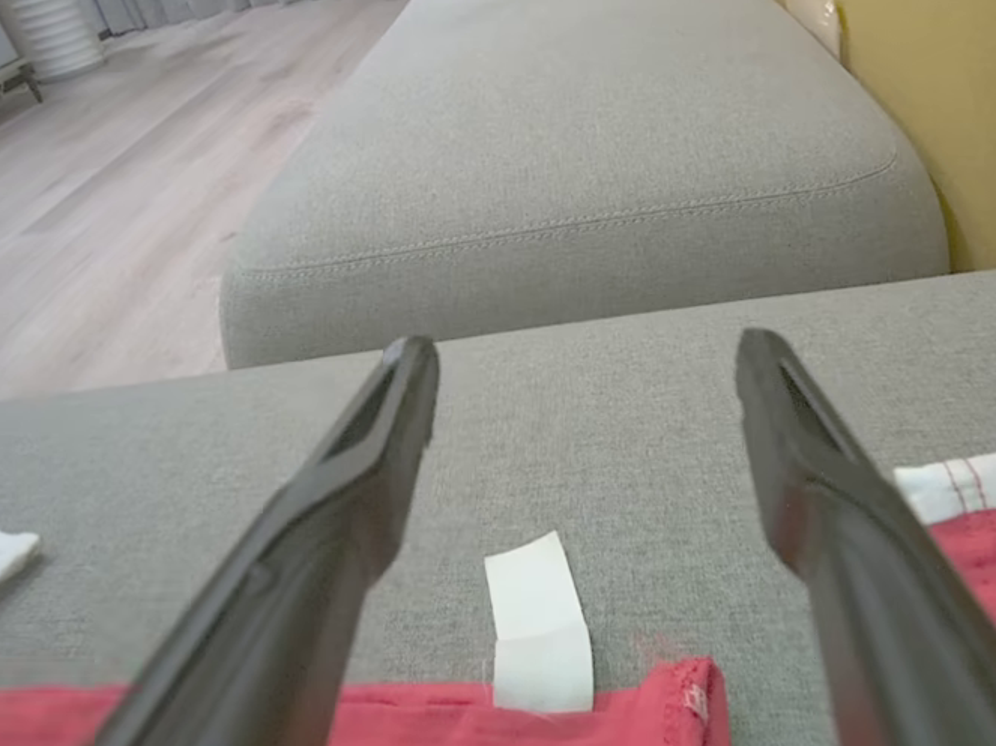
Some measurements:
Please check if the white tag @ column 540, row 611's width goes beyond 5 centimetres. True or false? False.
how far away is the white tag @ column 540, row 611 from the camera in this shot 21.5 centimetres.
